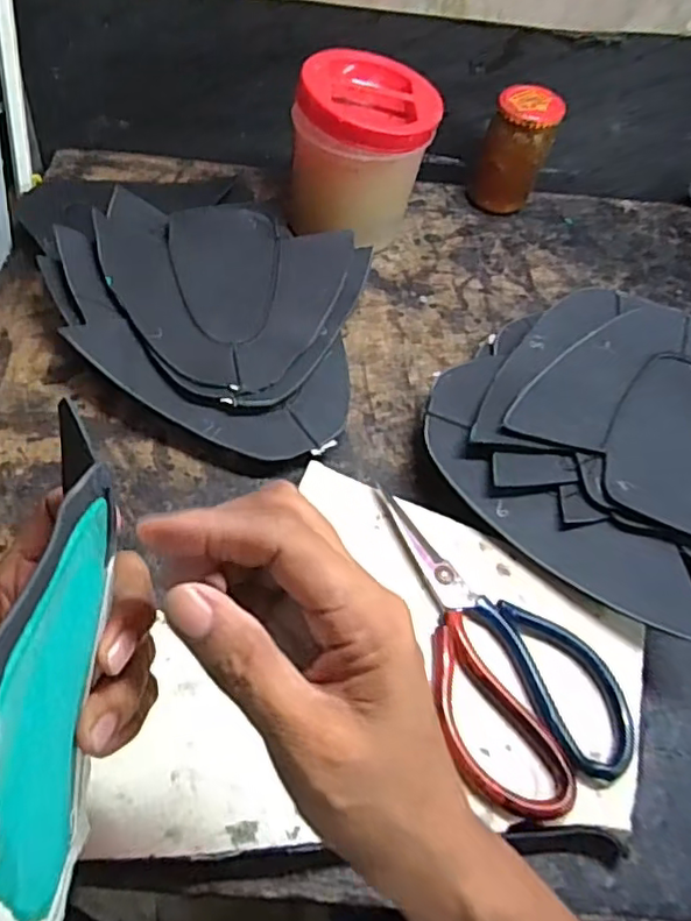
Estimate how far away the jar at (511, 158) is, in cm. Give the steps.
Opposite edges: (541, 85), (484, 212)
Physical size ~ 13.8 cm
Apparent size = sqrt((541 - 484)**2 + (212 - 85)**2) = 139 px
Focal length ~ 690 px
Distance = focal length * physical size / apparent size = 690 * 13.8 / 139 = 68.5 cm
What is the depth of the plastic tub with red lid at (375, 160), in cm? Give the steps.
Opposite edges: (365, 51), (365, 247)
Physical size ~ 17.6 cm
Apparent size = 247 - 51 = 196 px
Distance = focal length * physical size / apparent size = 690 * 17.6 / 196 = 62.0 cm
